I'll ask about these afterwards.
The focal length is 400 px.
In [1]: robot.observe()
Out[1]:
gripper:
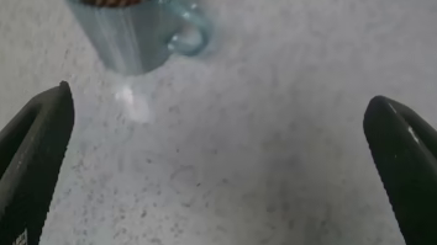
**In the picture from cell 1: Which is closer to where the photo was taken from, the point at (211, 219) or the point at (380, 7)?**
point at (211, 219)

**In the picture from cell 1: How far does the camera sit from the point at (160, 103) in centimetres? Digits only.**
33.3

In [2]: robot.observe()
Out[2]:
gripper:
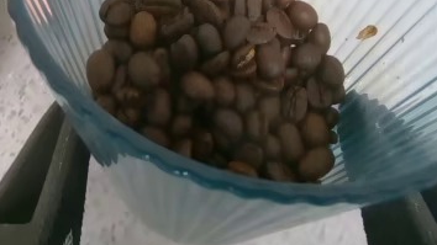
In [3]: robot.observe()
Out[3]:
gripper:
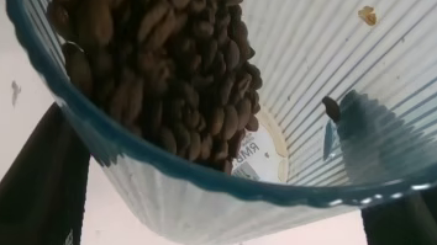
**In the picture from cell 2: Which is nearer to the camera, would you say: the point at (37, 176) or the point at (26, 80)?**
point at (37, 176)

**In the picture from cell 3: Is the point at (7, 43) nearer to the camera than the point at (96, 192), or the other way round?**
point at (7, 43)

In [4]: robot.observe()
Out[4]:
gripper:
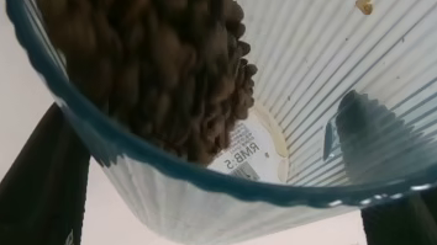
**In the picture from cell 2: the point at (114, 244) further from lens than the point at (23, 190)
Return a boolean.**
true

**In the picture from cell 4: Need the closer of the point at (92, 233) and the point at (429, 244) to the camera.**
point at (429, 244)

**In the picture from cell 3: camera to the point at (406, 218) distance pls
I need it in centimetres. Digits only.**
9.0

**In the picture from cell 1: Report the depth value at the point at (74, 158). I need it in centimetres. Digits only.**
31.4

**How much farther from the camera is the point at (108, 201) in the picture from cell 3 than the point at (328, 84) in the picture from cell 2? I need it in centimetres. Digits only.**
19.1

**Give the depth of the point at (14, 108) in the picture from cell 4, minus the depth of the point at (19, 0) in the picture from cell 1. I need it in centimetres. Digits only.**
-7.6

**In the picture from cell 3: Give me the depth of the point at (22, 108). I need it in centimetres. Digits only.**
28.2

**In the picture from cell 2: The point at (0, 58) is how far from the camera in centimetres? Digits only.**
26.5

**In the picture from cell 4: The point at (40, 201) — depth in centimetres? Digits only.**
7.9

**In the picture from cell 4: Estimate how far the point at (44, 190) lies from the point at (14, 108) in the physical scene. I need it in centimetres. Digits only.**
22.6

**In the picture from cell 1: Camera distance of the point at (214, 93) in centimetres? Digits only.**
33.9

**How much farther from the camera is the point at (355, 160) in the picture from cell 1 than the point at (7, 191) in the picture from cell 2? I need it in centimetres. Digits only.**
25.0

